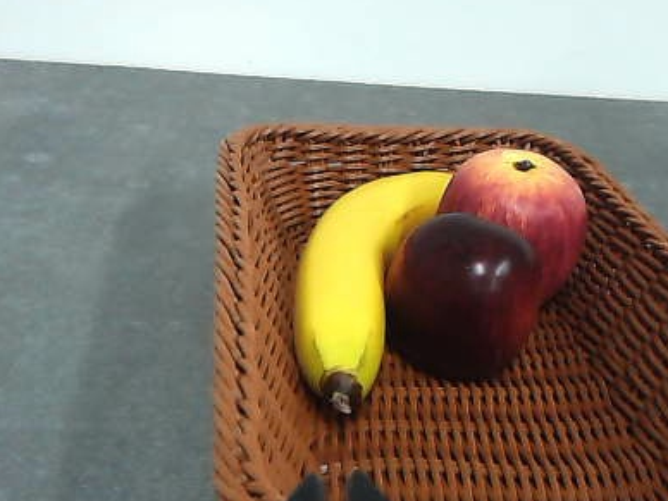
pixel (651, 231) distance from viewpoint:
13.5 inches
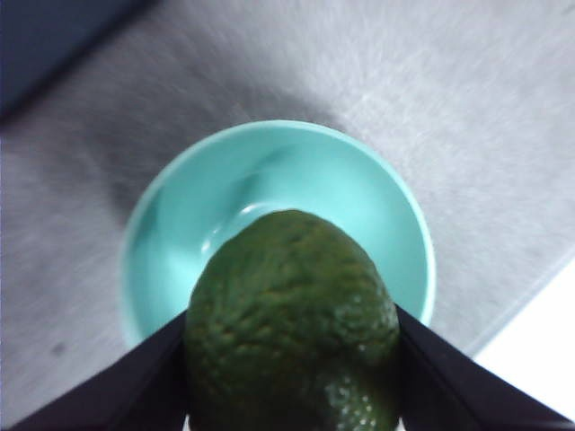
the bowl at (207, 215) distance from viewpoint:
7.6 inches
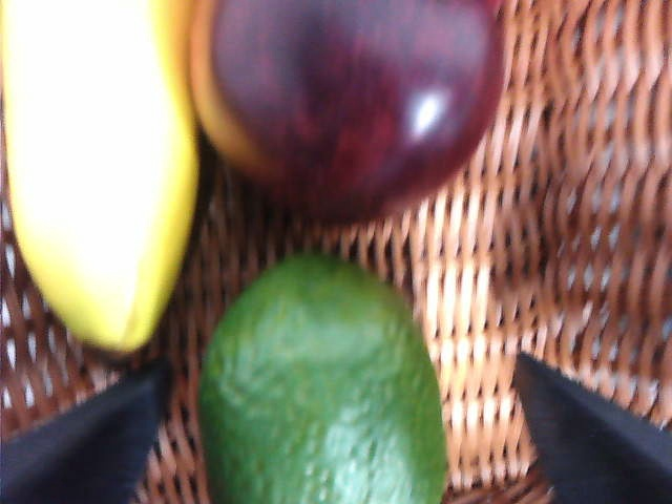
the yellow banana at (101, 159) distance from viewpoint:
4.0 inches
